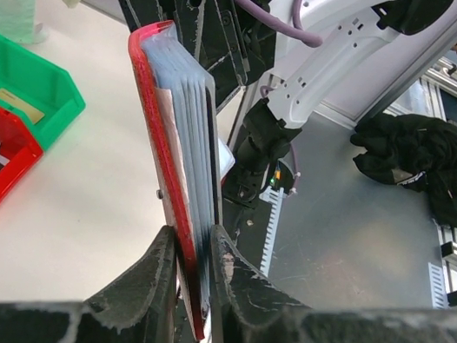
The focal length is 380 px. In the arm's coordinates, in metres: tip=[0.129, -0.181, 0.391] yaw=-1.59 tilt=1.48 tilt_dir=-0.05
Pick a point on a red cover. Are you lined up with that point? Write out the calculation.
Red cover: at (169, 181)
Where the gripper would land if lowered vertically: (193, 231)
Error right in the image ≈ -0.019 m
Error up in the image ≈ -0.001 m
Image right, in the arm's axes = (cos(yaw), sin(yaw)) = (cos(-1.59), sin(-1.59)) = (-0.019, -1.000)
Image up, in the arm's axes = (-sin(yaw), cos(yaw)) = (1.000, -0.019)
Move = error right × image right + error up × image up = -0.019 × (-0.019, -1.000) + (-0.001) × (1.000, -0.019) = (-0.001, 0.019) m
Goal = tip + move = (0.129, -0.181) + (-0.001, 0.019) = (0.128, -0.162) m
Length of the move = √((-0.001)² + 0.019²) = 0.019 m
Lined up (within 0.02 m)? 0.019 < 0.02, so yes
